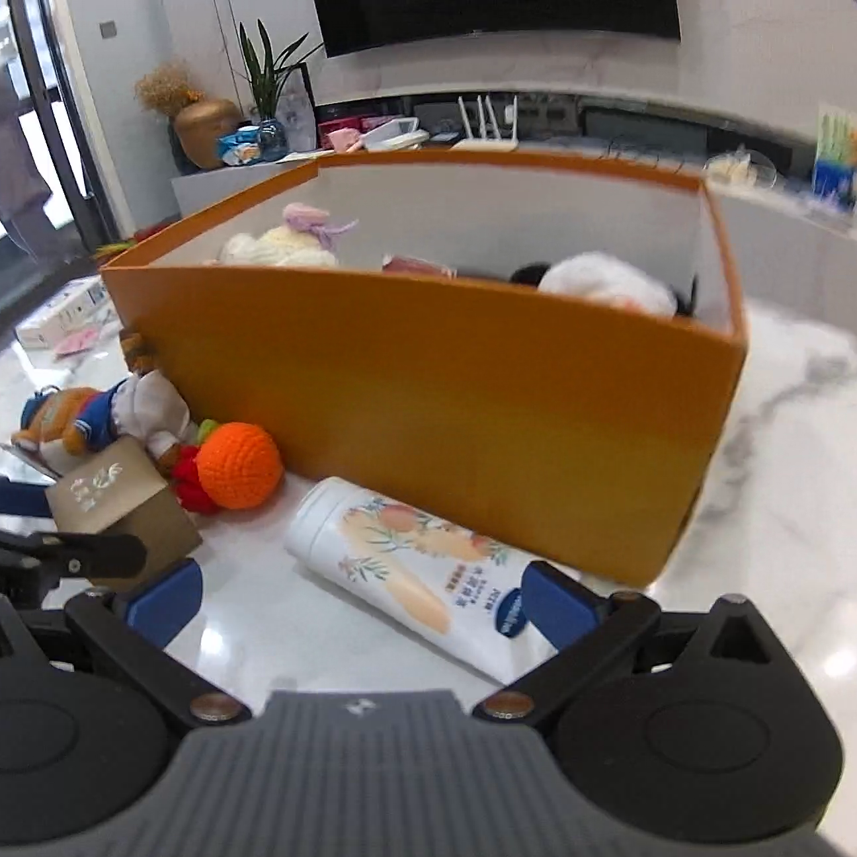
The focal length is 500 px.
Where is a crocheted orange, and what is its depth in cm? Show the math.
Location: (240, 463)
Edge pixels: (209, 435), (269, 495)
Size in the image = √((269 − 209)² + (495 − 435)²) = 85 px
Physical size ≈ 4.1 cm
Distance = focal length × physical size / size in the image = 500 × 4.1 / 85 = 24.1 cm
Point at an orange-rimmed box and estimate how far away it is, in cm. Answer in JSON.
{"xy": [553, 425], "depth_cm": 14.6}
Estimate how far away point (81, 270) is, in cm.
206.0
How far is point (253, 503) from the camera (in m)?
0.24
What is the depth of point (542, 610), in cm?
11.3
